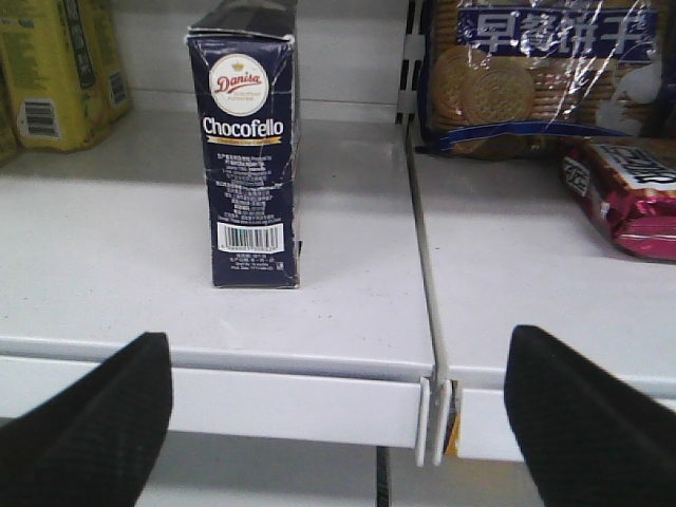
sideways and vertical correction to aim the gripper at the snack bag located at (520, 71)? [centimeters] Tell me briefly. Approximately 13.6 centimetres to the right and 4.5 centimetres up.
